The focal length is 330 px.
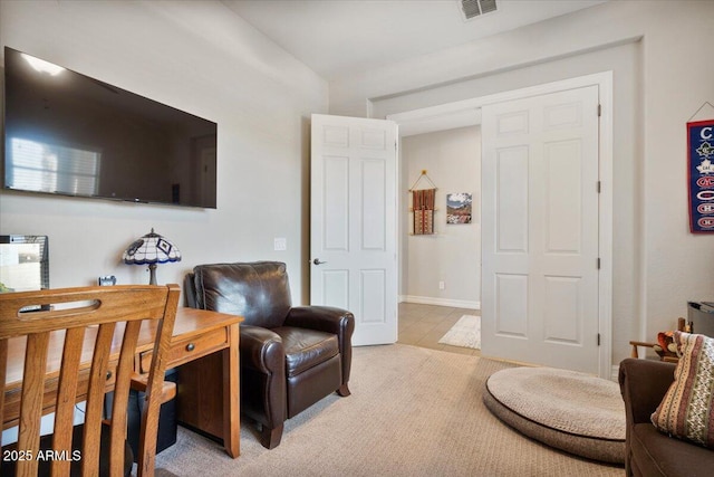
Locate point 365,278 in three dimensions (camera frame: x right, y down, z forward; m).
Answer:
(0.08, 0.40, 3.28)

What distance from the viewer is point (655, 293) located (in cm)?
234

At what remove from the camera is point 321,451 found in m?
1.68

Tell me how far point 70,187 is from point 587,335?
3537mm

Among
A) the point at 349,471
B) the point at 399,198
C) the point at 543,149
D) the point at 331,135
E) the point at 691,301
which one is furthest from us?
the point at 399,198

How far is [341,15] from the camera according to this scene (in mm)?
2639

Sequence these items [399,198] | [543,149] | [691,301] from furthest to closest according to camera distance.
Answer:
[399,198] > [543,149] > [691,301]

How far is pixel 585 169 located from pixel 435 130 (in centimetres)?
282

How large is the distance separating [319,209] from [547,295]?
215 centimetres

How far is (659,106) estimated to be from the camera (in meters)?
2.32

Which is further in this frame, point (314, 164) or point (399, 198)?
point (399, 198)

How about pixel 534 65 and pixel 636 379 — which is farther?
pixel 534 65

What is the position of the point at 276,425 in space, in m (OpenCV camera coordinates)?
(-0.42, 0.96, 1.70)

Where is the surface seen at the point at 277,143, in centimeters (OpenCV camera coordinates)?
(-74, -88, 305)

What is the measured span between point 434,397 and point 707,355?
151 centimetres

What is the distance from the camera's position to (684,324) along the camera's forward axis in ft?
7.01

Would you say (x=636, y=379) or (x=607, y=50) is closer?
(x=636, y=379)

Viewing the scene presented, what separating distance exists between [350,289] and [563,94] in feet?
8.22

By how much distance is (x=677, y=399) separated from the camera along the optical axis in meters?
1.07

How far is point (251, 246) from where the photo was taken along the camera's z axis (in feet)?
9.12

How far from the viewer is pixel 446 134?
16.9ft

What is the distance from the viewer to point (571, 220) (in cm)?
266

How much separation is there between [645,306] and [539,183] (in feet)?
3.85
